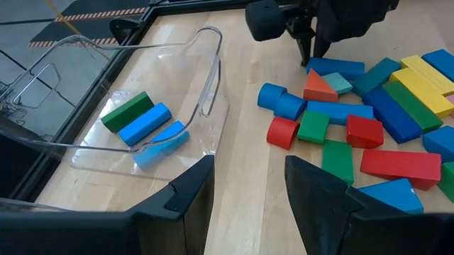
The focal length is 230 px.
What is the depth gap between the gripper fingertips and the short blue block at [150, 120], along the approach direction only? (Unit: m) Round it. 0.21 m.
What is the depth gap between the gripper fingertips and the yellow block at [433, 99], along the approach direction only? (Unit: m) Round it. 0.16 m.
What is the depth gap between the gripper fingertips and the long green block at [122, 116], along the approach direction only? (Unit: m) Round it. 0.22 m.
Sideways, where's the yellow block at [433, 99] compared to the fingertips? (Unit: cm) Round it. Right 22 cm.
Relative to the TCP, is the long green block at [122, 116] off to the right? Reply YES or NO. NO.
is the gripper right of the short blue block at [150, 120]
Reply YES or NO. YES.
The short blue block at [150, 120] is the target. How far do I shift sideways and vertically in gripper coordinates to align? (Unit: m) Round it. Left 0.12 m, down 0.04 m.
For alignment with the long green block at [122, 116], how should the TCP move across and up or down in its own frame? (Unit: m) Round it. Left 0.17 m, down 0.04 m.
